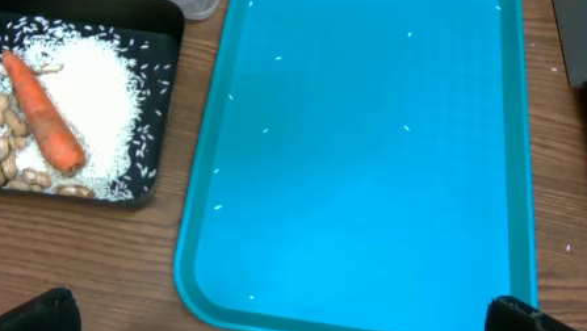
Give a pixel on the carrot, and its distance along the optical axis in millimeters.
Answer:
(45, 128), 330 millimeters

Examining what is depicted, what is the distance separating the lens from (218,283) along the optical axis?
0.341 metres

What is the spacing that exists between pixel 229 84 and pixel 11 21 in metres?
0.210

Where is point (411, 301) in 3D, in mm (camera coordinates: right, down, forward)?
(99, 114, 360)

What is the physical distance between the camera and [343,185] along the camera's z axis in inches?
14.98

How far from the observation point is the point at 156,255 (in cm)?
34.4

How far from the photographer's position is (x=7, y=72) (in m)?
0.361

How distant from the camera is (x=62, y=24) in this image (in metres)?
0.389

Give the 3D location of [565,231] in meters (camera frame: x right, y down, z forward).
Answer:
(0.255, 0.062, 0.403)

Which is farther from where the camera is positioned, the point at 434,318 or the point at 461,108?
the point at 461,108

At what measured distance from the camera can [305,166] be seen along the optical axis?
38.1 centimetres

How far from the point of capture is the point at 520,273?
374mm

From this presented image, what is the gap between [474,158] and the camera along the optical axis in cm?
40.9

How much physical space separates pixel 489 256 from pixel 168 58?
0.342 m

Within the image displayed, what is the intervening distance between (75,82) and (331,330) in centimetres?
30.5

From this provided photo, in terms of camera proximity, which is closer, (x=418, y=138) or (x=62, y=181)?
(x=62, y=181)

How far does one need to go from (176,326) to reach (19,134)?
20.3 centimetres

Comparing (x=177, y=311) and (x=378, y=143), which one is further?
(x=378, y=143)
